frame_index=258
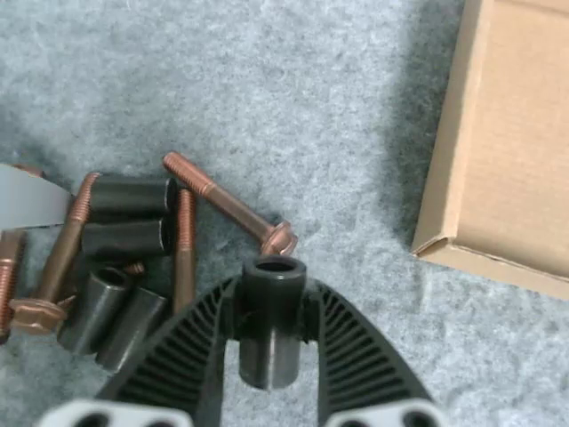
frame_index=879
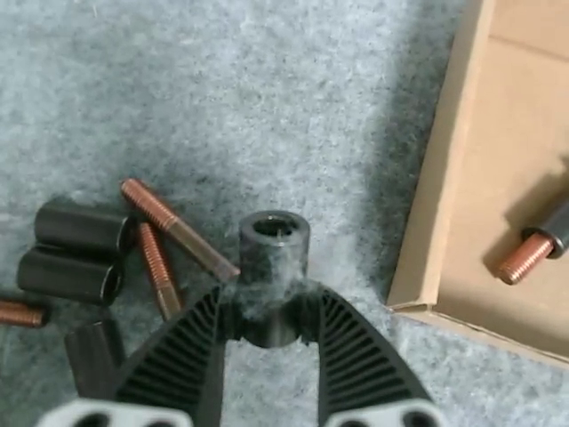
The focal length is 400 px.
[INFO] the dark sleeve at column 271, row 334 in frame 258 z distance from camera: 12.0 cm
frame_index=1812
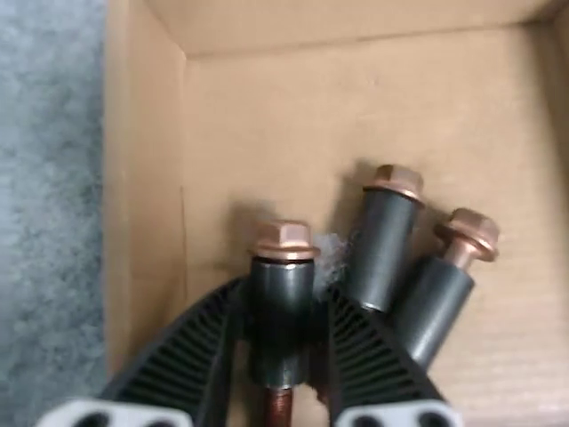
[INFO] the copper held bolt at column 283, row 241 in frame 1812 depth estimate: 10.8 cm
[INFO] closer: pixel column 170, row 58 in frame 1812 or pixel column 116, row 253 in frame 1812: pixel column 116, row 253 in frame 1812
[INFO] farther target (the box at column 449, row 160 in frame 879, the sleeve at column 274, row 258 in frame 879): the box
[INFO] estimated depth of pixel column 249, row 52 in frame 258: 20.8 cm
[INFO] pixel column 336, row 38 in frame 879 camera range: 20.1 cm
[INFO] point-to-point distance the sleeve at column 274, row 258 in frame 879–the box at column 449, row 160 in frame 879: 7.6 cm
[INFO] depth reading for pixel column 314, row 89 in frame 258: 20.3 cm
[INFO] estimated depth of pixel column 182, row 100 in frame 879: 18.6 cm
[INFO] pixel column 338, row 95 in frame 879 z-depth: 19.3 cm
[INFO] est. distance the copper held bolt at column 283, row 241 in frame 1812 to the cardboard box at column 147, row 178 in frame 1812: 4.2 cm
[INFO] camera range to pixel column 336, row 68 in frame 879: 19.7 cm
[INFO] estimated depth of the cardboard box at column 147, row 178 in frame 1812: 11.3 cm
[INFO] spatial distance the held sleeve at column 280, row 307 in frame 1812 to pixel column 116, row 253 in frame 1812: 4.4 cm
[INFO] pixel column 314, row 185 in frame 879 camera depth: 17.9 cm
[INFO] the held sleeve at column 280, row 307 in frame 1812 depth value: 10.8 cm
